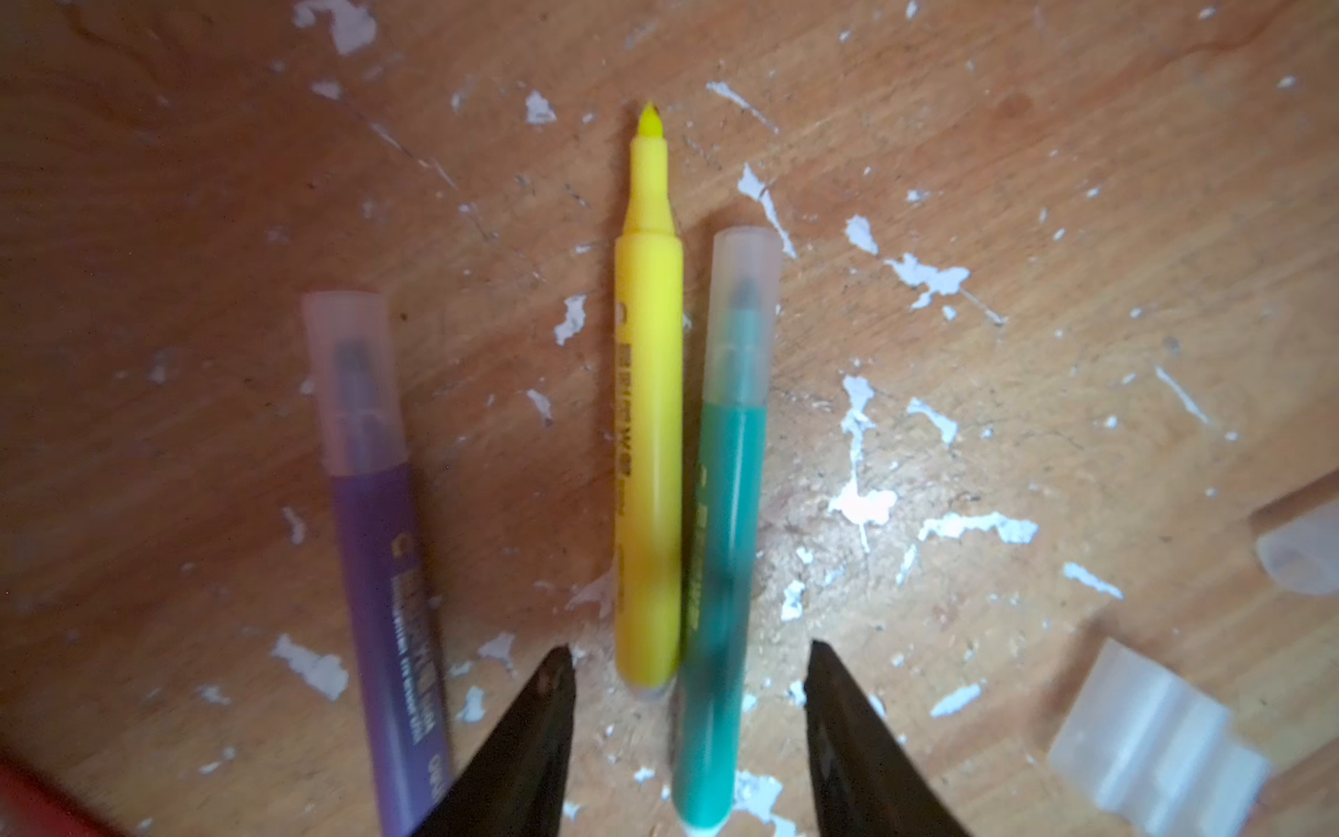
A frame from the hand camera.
### Measuring sideways from the purple pen located at (346, 321), which edge of the frame, right or left, could a ruler reach in the shortest distance?
left

### If a robot mixed up left and right and fetched what it thought was the left one of the green pen located at (713, 768) and the purple pen located at (346, 321) in this image, which would it bring, the green pen located at (713, 768) or the purple pen located at (346, 321)?
the green pen

